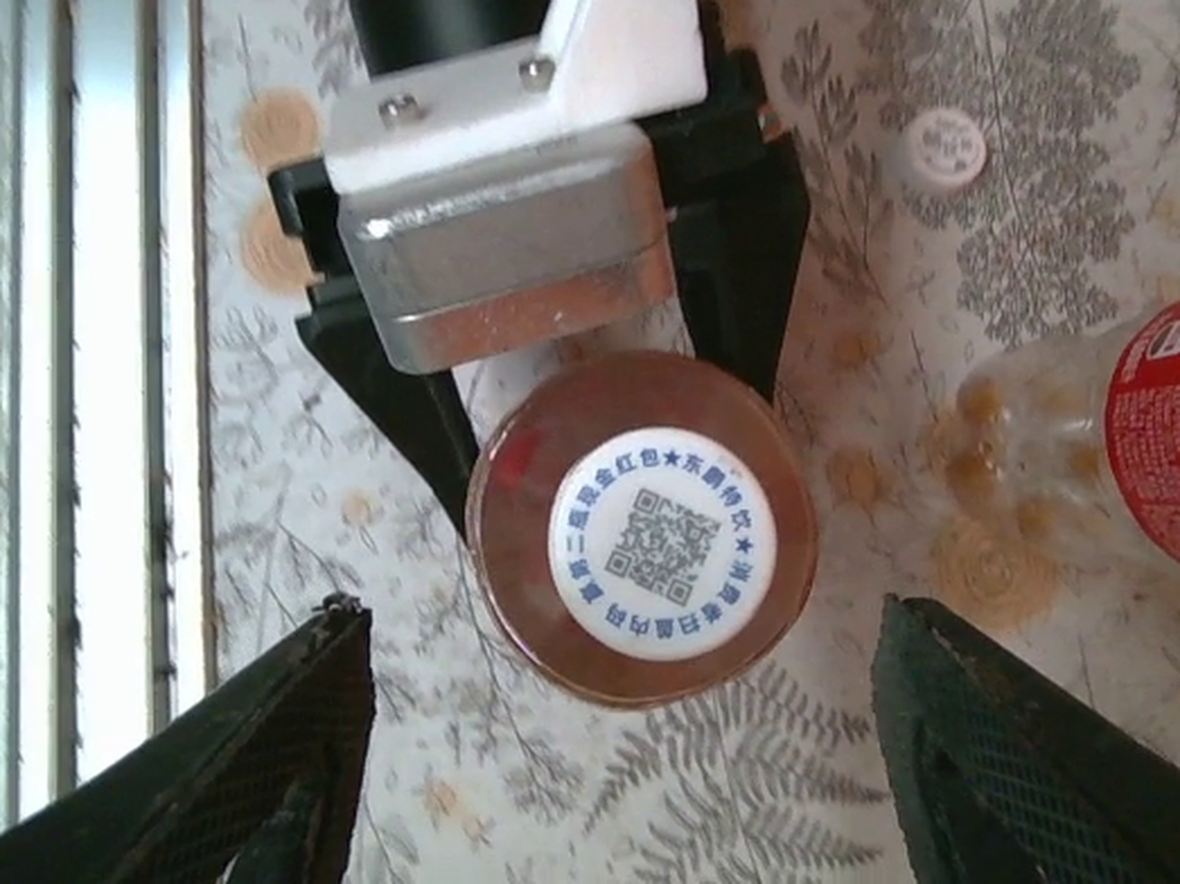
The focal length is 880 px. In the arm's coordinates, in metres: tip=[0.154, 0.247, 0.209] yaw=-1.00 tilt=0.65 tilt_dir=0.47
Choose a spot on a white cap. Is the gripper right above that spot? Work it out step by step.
White cap: at (662, 524)
Spot straight below the gripper: (609, 610)
Gap right in the image ≈ 0.008 m
Gap up in the image ≈ 0.013 m
Image right, in the arm's axes = (cos(yaw), sin(yaw)) = (cos(-1.00), sin(-1.00)) = (0.540, -0.841)
Image up, in the arm's axes = (-sin(yaw), cos(yaw)) = (0.841, 0.540)
Move = gap right × image right + gap up × image up = 0.008 × (0.540, -0.841) + 0.013 × (0.841, 0.540) = (0.015, 0.000) m
Goal = tip + move = (0.154, 0.247) + (0.015, 0.000) = (0.169, 0.247) m
Length of the move = √(0.015² + 0.000²) = 0.015 m
Lined up (within 0.02 m)? 0.015 < 0.02, so yes
